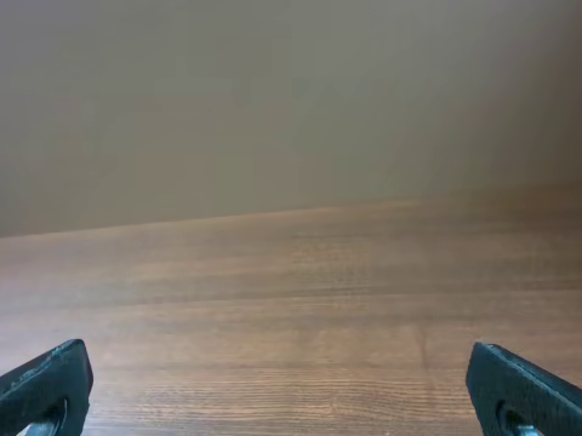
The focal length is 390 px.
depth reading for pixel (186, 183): 0.626 m.
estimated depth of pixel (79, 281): 0.522 m.
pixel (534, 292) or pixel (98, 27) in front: Pixel (534, 292).
